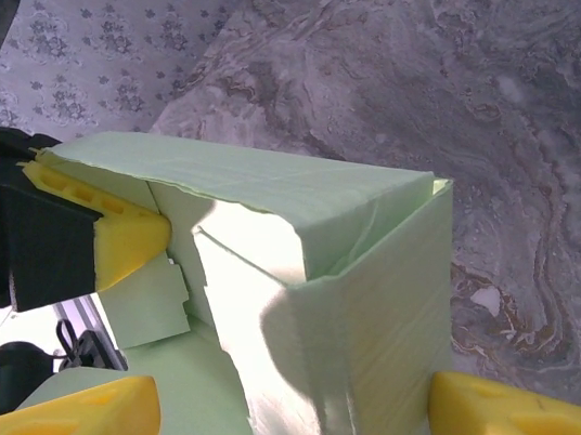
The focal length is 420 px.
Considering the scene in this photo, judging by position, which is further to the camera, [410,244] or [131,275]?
[131,275]

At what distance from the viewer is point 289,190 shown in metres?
0.079

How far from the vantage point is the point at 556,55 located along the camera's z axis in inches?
13.62

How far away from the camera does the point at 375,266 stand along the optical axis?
0.225 ft

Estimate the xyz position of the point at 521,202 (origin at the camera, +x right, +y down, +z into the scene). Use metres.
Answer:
(0.174, -0.011, 0.317)

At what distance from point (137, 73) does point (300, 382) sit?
658mm

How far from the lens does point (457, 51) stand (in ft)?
1.309

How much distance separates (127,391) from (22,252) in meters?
0.110

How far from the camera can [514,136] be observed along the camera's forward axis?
1.113 ft

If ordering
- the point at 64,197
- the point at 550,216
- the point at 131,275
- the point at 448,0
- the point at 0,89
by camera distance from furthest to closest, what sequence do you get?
the point at 0,89
the point at 448,0
the point at 550,216
the point at 131,275
the point at 64,197

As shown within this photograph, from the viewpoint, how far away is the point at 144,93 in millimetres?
659

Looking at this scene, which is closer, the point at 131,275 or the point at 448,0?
the point at 131,275

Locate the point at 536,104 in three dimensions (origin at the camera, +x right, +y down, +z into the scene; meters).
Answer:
(0.196, -0.090, 0.340)

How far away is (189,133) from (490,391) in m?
0.554

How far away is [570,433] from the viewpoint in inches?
2.68

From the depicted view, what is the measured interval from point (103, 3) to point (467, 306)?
1.907 ft

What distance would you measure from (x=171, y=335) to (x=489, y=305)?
0.730 ft

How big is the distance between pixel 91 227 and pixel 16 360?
12.08 inches

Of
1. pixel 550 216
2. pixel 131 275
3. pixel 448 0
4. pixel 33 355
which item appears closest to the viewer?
pixel 131 275

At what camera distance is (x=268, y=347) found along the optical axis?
77 millimetres

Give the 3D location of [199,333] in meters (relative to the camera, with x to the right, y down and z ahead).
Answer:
(-0.045, 0.058, 0.207)

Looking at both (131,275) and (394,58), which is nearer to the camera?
(131,275)

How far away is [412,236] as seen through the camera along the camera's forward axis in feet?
0.248
